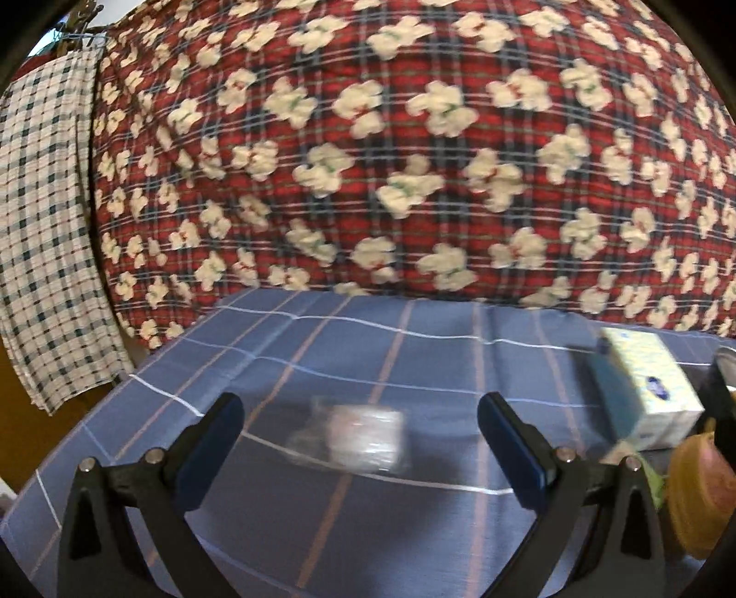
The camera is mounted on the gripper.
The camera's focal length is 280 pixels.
Query: Compute the depth of the surface at (275,142) in camera coordinates.
Result: ~31.1 cm.
Query: Compute the depth of the surface at (247,430) in camera coordinates.
Result: ~19.7 cm.
Query: Compute the depth of the surface at (472,93) in camera coordinates.
Result: ~22.5 cm.
Query: Compute the depth of the surface at (469,260) in camera coordinates.
Result: ~33.7 cm.
Query: Compute the depth of the surface at (520,414) in camera coordinates.
Result: ~19.7 cm.
Query: Compute the depth of the surface at (408,166) in camera coordinates.
Result: ~29.3 cm.
Query: what is distance of the surface at (533,334) to the camera
Result: ~29.9 cm.
Query: Judging from the image, how far is the surface at (469,260) from the surface at (408,166)?
Result: ~14.1 cm.
